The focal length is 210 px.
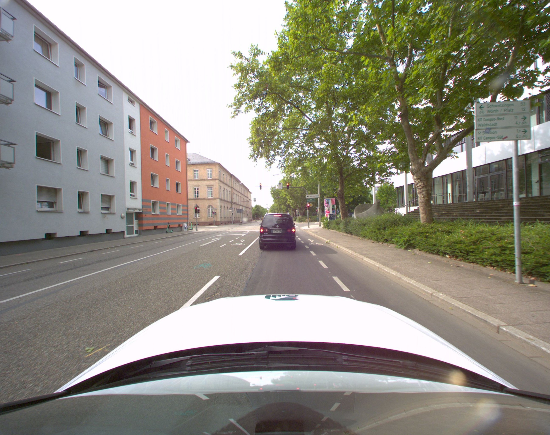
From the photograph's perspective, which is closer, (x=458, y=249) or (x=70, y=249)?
(x=458, y=249)

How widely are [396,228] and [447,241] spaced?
342 cm

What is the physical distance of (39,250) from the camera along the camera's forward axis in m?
10.8

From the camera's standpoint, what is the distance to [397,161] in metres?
8.30

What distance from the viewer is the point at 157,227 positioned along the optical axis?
21.1m

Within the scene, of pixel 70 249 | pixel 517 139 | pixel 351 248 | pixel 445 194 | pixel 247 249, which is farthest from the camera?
pixel 445 194

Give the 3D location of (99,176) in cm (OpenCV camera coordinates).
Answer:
(-1253, -276, 1437)

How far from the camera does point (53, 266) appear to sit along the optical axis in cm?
727

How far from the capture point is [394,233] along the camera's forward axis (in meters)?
8.79

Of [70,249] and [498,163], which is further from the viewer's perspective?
[498,163]

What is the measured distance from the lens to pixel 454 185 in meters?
22.0

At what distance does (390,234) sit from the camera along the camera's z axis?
9.06 meters

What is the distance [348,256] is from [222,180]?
4510 centimetres

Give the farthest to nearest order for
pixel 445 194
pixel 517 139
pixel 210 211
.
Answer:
pixel 210 211, pixel 445 194, pixel 517 139

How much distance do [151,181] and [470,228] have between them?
2460 cm

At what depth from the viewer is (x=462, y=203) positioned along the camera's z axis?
50.4 ft

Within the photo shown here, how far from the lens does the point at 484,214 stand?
11.8 m

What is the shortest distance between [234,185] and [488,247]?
194 ft

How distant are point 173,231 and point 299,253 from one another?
68.7 ft

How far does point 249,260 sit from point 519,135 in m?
7.31

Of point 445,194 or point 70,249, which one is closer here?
point 70,249

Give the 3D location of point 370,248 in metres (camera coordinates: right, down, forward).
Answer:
(3.90, 1.34, 8.80)

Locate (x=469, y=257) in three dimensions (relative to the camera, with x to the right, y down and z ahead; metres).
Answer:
(4.99, 1.06, 5.39)
